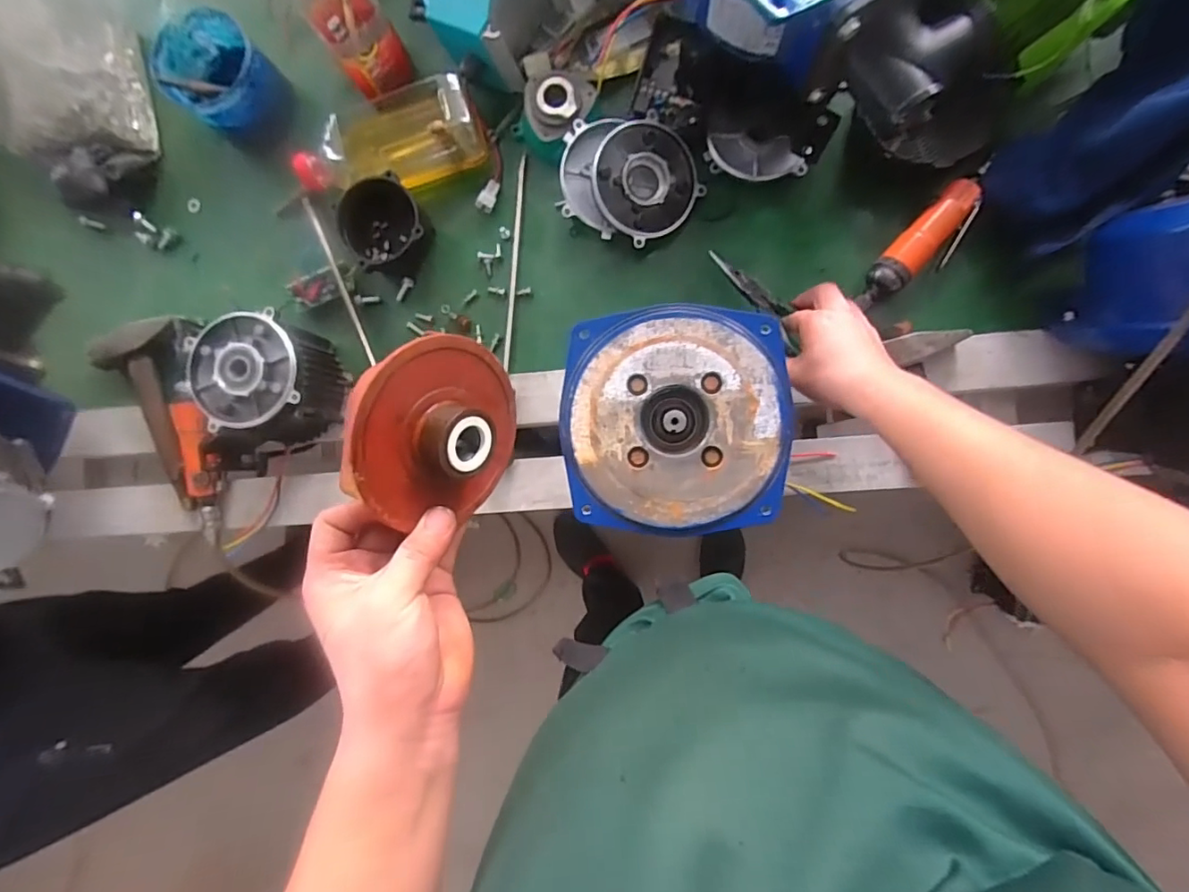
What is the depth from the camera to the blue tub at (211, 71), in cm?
64.8
